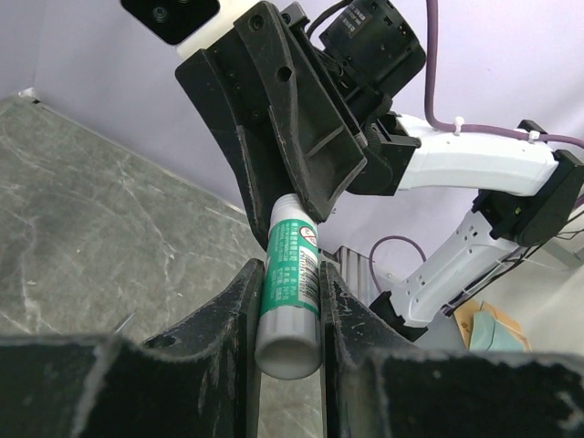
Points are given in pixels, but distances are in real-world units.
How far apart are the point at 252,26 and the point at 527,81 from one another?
2.294 ft

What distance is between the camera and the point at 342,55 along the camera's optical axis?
0.914 feet

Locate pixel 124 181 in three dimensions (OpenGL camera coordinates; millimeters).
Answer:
(-299, 68, -719)

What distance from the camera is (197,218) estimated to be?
2.453 ft

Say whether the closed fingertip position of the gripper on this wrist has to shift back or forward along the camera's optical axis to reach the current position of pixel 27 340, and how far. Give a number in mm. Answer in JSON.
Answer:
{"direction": "back", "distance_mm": 114}

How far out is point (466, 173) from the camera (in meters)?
0.385

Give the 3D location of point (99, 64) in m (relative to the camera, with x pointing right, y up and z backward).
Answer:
(-0.360, 0.289, -0.751)

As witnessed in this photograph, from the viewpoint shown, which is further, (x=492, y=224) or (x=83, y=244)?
(x=83, y=244)

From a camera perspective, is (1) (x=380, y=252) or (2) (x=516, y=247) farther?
(1) (x=380, y=252)

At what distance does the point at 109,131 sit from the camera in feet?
2.708

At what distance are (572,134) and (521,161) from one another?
1.664ft

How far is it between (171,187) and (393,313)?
0.475 meters

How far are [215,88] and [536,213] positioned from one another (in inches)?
15.34

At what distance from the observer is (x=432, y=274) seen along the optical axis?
1.790 feet

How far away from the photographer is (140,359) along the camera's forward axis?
36 millimetres

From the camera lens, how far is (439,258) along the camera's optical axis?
0.539m

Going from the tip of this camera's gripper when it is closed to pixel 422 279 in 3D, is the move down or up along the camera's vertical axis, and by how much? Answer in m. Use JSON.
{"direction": "down", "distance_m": 0.069}

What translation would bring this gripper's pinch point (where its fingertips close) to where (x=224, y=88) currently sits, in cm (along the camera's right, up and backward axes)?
(-3.6, 8.7, -5.8)

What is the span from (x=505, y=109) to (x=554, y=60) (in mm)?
110

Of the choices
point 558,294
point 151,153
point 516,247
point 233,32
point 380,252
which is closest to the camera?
point 233,32

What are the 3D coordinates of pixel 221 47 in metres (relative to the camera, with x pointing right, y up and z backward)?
(-0.038, 0.093, -0.215)

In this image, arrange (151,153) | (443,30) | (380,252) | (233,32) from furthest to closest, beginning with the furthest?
(380,252) > (151,153) > (443,30) > (233,32)

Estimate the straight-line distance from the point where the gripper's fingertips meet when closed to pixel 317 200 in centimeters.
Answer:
3.2

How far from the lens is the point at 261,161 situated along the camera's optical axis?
19.3cm

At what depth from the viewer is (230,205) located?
2.709 ft

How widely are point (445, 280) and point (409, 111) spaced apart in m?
0.348
